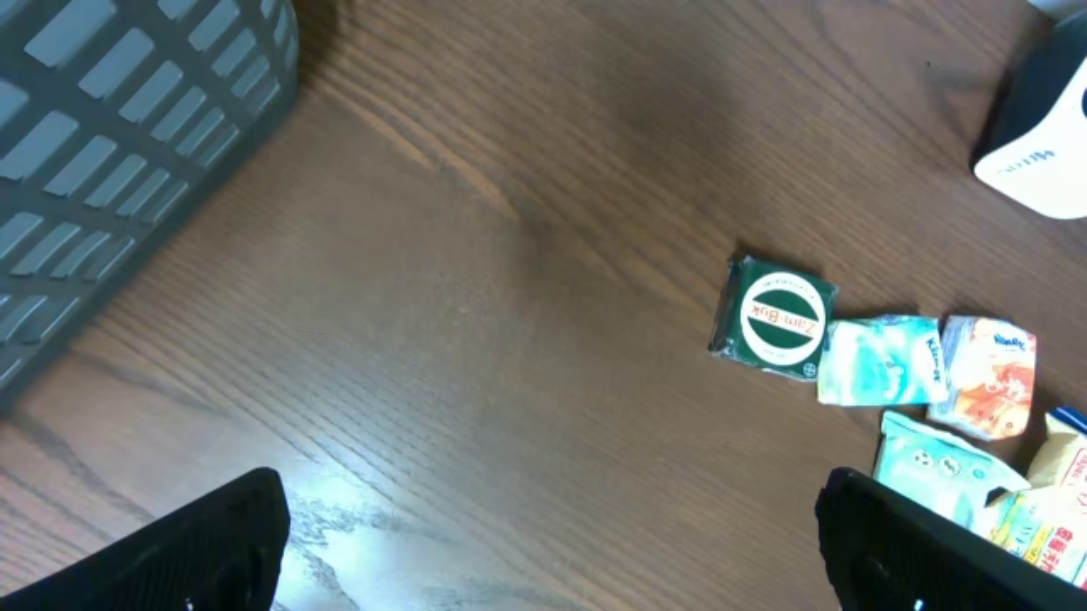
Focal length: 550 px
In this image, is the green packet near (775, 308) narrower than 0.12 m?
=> yes
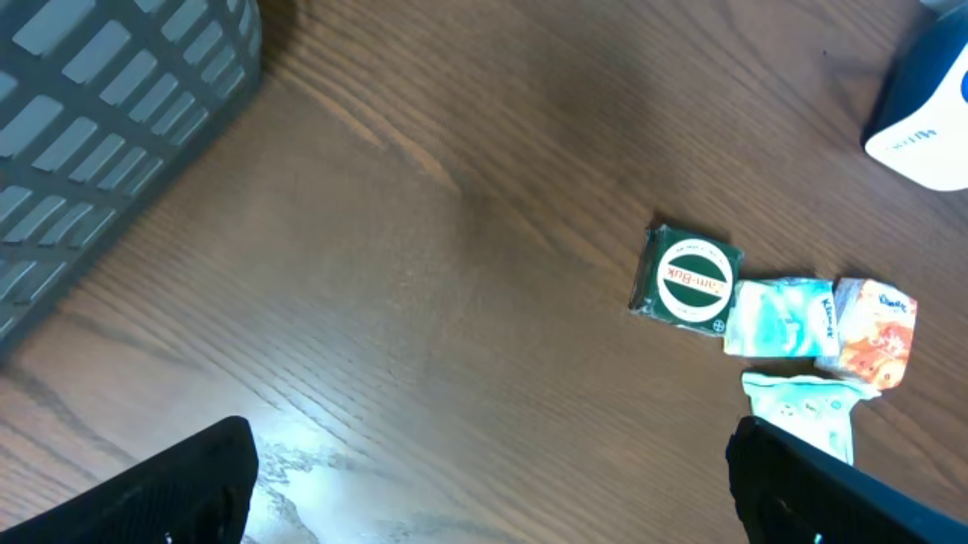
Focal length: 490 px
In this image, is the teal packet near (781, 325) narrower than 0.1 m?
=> yes
